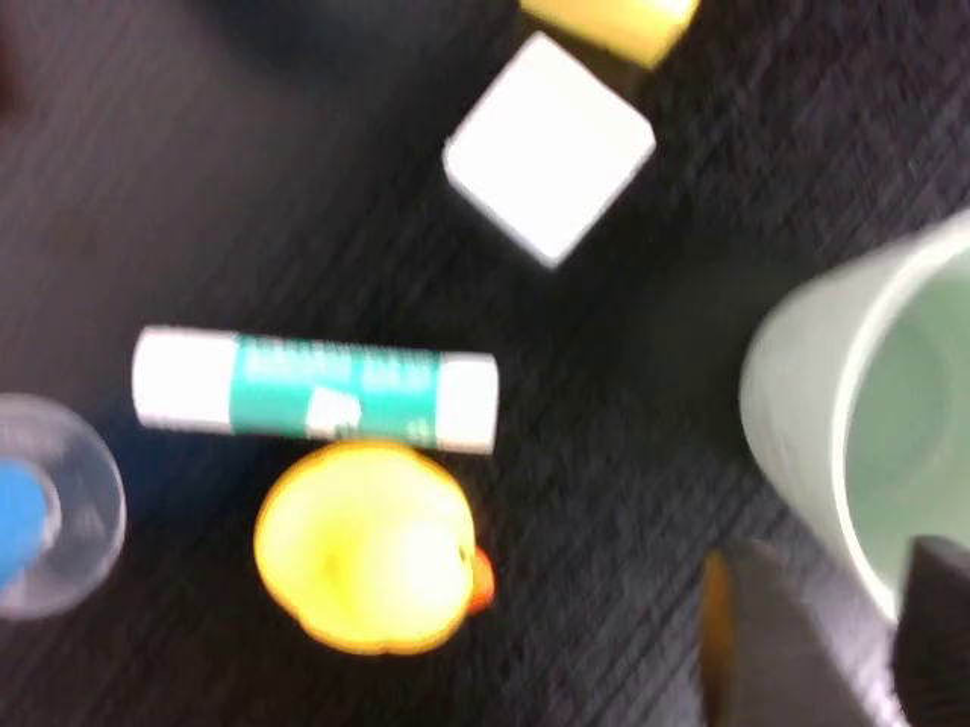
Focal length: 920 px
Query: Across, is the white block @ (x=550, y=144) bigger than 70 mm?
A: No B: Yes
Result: A
